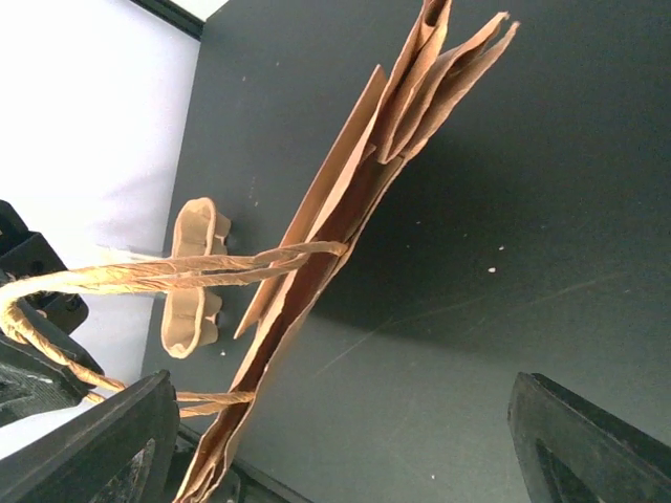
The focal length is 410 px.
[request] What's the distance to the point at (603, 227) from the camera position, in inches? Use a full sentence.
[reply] The estimated depth of the point at (603, 227) from the camera is 10.3 in.
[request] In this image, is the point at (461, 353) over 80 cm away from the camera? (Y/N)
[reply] N
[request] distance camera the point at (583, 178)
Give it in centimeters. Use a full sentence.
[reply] The point at (583, 178) appears at a camera distance of 27.5 cm.
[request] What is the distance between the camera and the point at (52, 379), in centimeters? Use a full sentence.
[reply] The point at (52, 379) lies at roughly 12.4 cm from the camera.
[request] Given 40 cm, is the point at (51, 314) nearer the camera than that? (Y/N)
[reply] Y
